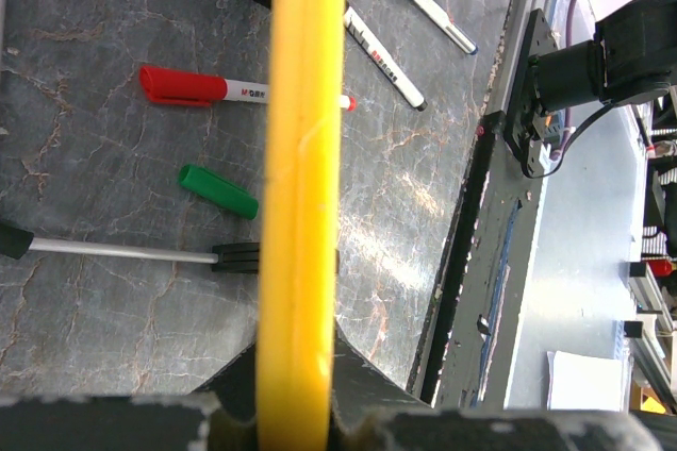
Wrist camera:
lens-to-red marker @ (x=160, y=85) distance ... 0.204 m
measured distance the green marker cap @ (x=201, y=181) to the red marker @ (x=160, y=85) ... 0.045 m
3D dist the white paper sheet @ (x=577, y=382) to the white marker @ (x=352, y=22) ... 0.527 m
